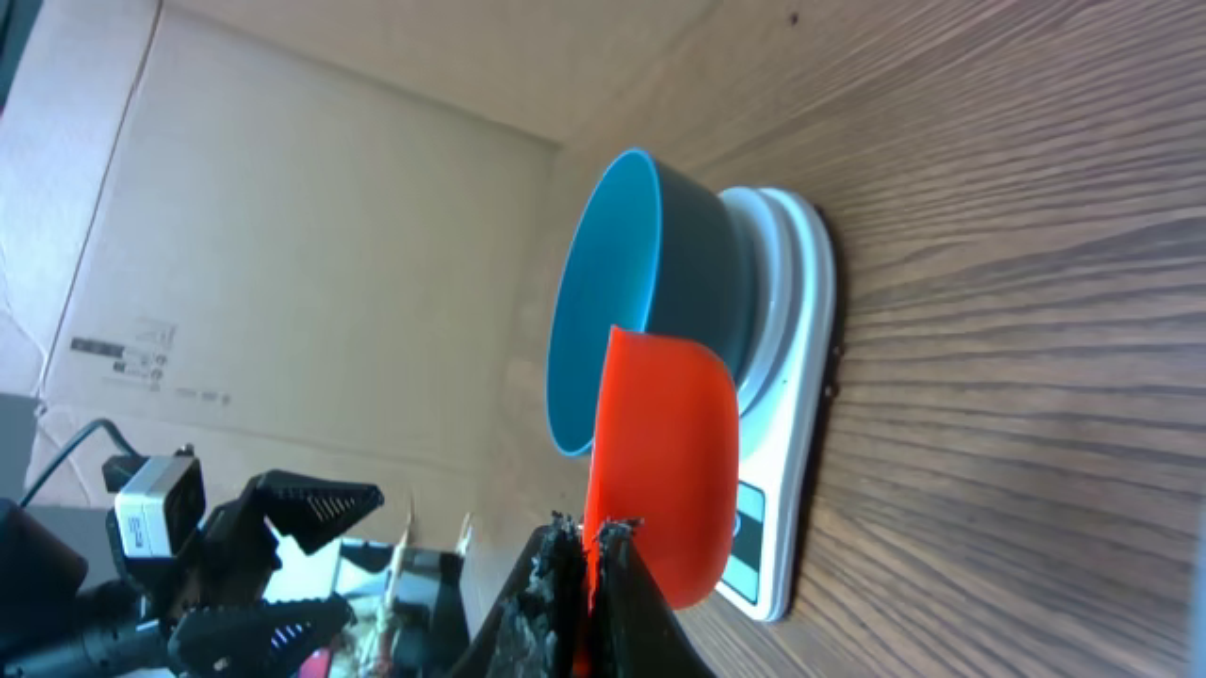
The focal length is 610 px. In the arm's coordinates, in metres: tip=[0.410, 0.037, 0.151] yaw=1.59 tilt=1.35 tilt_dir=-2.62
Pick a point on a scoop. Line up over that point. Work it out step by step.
Scoop: pixel (664, 462)
Spot straight below the gripper: (1201, 638)
Offset right in the picture: about -0.005 m
Offset up in the picture: about 0.021 m
Picture right, in the arm's axes = (cos(yaw), sin(yaw)) = (cos(1.59), sin(1.59)) = (-0.019, 1.000)
Picture up, in the arm's axes = (-sin(yaw), cos(yaw)) = (-1.000, -0.019)
Move = offset right * picture right + offset up * picture up = -0.005 * (-0.019, 1.000) + 0.021 * (-1.000, -0.019) = (-0.021, -0.005) m
Target = tip + move = (0.410, 0.037) + (-0.021, -0.005) = (0.389, 0.032) m
Distance to move = sqrt((-0.021)^2 + (-0.005)^2) = 0.022 m
Already lined up (within 0.02 m)? 0.022 >= 0.02, so no
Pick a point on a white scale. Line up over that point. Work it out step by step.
White scale: pixel (781, 379)
Spot straight below the gripper: (1201, 638)
Offset right in the picture: about -0.106 m
Offset up in the picture: about 0.124 m
Picture right, in the arm's axes = (cos(yaw), sin(yaw)) = (cos(1.59), sin(1.59)) = (-0.019, 1.000)
Picture up, in the arm's axes = (-sin(yaw), cos(yaw)) = (-1.000, -0.019)
Move = offset right * picture right + offset up * picture up = -0.106 * (-0.019, 1.000) + 0.124 * (-1.000, -0.019) = (-0.122, -0.108) m
Target = tip + move = (0.410, 0.037) + (-0.122, -0.108) = (0.288, -0.071) m
Distance to move = sqrt((-0.122)^2 + (-0.108)^2) = 0.163 m
Already lined up (within 0.02 m)? 0.163 >= 0.02, so no
